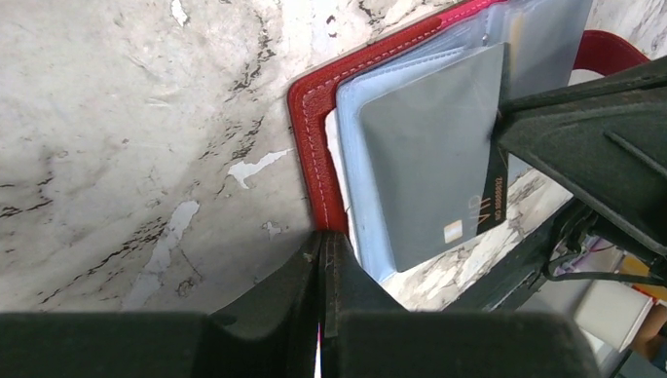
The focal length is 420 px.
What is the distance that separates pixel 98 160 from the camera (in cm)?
8.9

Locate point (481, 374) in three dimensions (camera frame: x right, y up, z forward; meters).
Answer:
(0.011, -0.014, 0.031)

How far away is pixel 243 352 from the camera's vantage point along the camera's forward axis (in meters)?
0.04

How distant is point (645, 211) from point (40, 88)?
0.19m

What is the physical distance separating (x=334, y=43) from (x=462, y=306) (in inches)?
9.61

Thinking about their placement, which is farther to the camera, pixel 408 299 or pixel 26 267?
pixel 408 299

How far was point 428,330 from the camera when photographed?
0.03 meters

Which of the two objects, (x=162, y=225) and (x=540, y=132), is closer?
(x=162, y=225)

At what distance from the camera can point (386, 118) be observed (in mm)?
129

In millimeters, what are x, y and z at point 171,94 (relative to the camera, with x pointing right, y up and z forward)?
(-35, 21, 92)

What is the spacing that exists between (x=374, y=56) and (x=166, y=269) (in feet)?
0.27

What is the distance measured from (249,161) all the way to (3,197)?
0.05m

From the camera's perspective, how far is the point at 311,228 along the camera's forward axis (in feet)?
0.48

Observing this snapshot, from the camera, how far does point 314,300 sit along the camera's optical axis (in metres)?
0.11

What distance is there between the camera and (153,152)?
3.77 inches

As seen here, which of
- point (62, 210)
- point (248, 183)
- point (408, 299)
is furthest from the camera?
point (408, 299)

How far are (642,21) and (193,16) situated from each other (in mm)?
296

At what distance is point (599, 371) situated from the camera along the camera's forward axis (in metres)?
0.03

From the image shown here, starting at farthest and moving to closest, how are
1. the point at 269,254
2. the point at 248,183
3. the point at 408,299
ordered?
the point at 408,299 > the point at 269,254 > the point at 248,183

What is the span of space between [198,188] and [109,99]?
3.1 cm

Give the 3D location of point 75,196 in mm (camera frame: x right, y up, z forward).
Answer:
(-54, -2, 89)

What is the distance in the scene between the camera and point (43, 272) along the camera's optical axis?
0.09 m

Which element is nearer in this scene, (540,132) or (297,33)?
(297,33)
